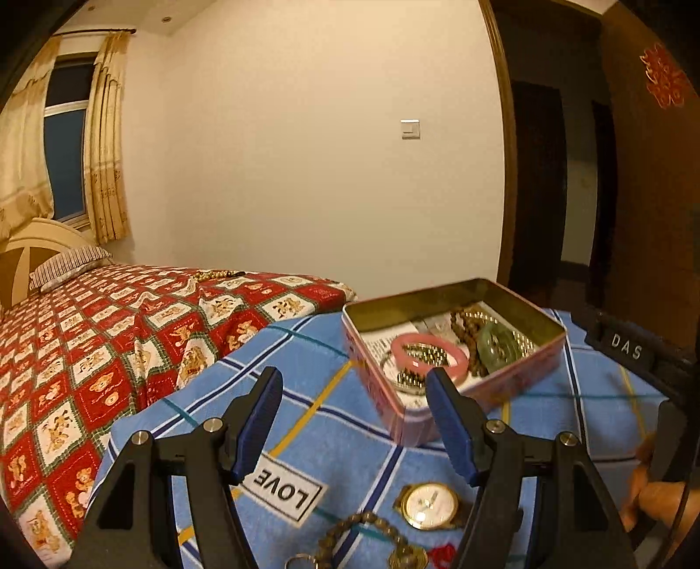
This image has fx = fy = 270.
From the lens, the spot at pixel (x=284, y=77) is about 107.5 cm away.
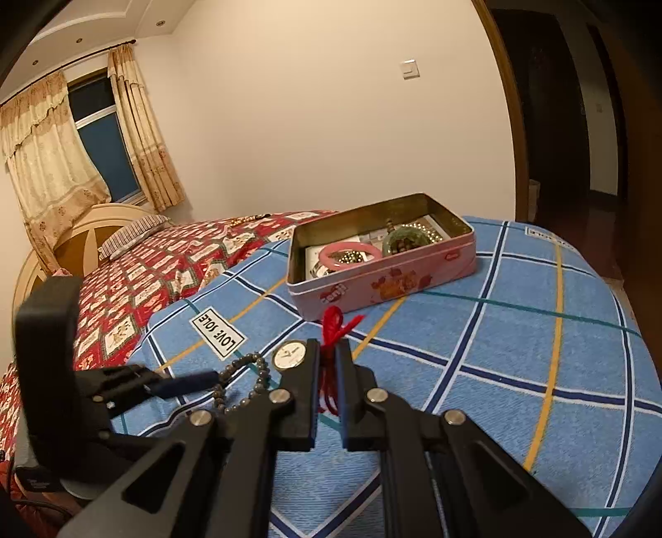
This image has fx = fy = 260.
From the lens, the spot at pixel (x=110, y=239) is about 132.8 cm away.
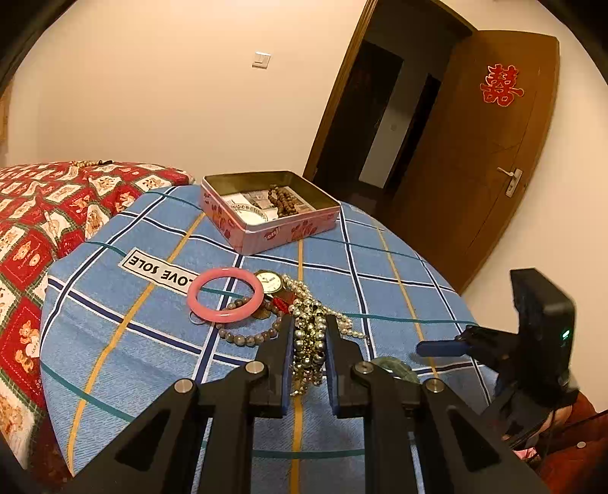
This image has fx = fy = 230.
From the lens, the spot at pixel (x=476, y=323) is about 30.7 cm away.
